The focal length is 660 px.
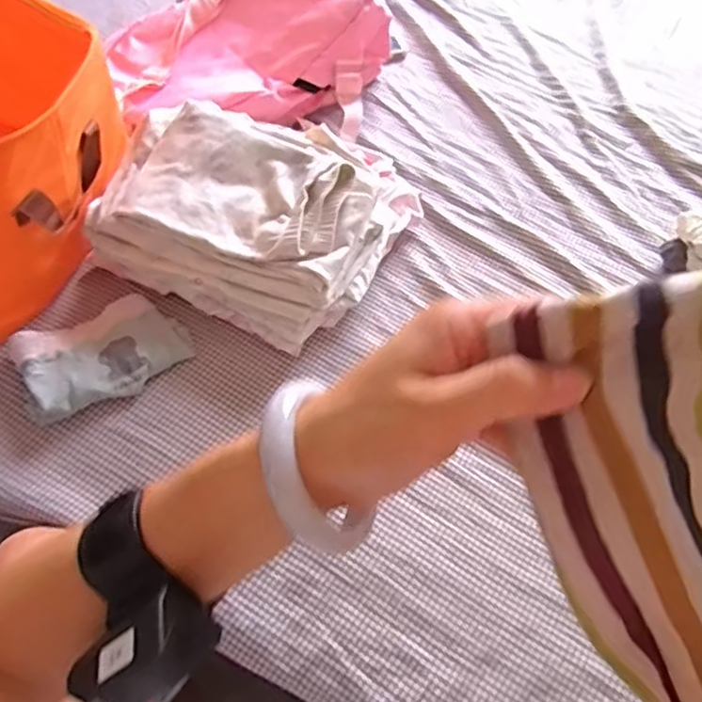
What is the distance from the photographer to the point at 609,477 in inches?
9.12

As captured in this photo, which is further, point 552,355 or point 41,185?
point 41,185

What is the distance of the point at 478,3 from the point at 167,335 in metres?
0.74

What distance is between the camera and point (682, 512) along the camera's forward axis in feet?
0.76

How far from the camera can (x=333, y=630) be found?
1.737 feet

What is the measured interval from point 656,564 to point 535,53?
88.4 centimetres

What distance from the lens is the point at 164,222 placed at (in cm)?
61.2

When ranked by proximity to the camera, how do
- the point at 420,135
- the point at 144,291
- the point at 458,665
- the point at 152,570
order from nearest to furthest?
the point at 152,570
the point at 458,665
the point at 144,291
the point at 420,135

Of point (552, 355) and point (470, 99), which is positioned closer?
point (552, 355)

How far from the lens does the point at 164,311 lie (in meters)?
0.66

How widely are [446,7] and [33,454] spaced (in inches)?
33.92

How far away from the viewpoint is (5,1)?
669 mm

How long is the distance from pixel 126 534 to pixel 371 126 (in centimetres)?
66.8

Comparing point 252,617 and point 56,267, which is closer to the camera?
point 252,617

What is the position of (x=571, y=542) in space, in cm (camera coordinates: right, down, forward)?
(8.1, 7.1, 24.2)

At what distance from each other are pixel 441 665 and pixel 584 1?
37.49 inches

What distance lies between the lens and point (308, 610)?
0.54m

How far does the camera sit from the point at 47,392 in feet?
1.91

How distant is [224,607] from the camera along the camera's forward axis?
20.77 inches

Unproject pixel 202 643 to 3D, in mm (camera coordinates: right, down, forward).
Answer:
(-60, 118, 266)

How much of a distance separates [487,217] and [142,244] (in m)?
0.39

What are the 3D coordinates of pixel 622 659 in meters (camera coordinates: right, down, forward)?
(0.106, 0.121, 0.257)

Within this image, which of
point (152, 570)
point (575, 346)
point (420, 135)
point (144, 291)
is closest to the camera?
point (575, 346)
